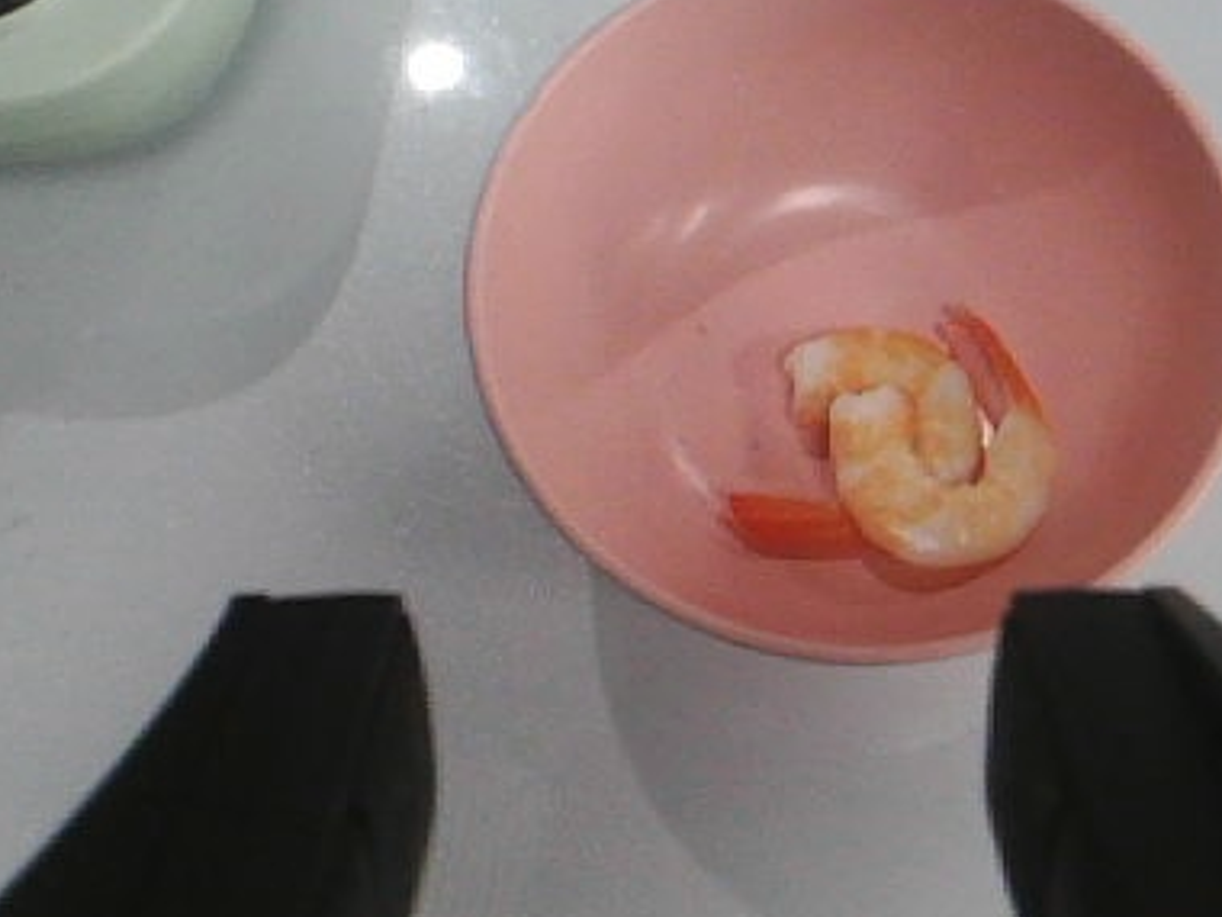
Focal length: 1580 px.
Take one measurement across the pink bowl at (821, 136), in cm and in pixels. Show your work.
Actual size ≈ 13.3 cm
Edges: (522, 472), (1195, 121)
Size in the image = sqrt((1195 - 522)^2 + (472 - 121)^2) = 759 px
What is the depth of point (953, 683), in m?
0.30
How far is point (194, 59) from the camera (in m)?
0.31
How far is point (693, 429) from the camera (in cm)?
31.3
